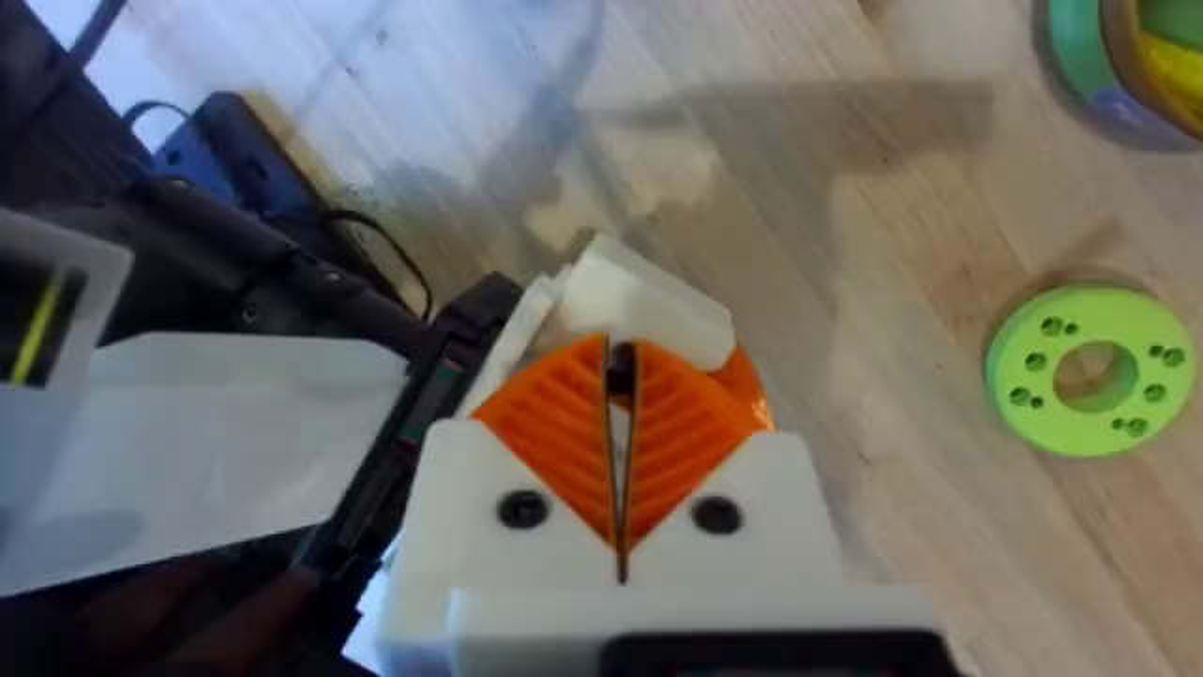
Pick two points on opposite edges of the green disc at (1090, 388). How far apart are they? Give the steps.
Actual size ≈ 8.8 cm
Endpoints: (1090, 286), (1090, 456)
Apparent size = 456 - 286 = 170 px
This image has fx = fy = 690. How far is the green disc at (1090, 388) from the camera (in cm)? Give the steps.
Distance from the camera = focal length · actual size / apparent size = 690 · 8.8 / 170 = 35.7 cm
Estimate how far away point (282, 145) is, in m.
0.392
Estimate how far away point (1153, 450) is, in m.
0.363
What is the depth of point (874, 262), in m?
0.358
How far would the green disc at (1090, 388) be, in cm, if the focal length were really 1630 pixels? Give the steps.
Distance from the camera = focal length · actual size / apparent size = 1630 · 8.8 / 170 = 84.4 cm
